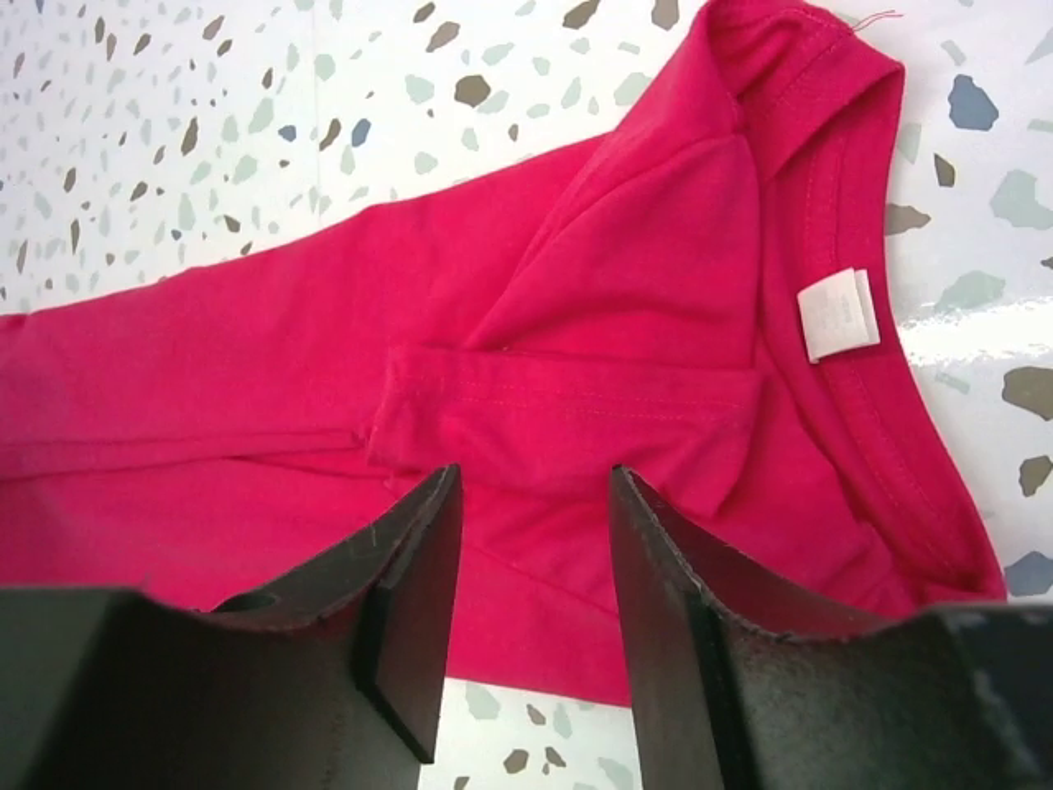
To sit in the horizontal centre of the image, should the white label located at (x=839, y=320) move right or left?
left
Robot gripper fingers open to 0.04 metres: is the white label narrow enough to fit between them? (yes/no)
yes
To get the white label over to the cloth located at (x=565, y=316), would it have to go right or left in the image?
left
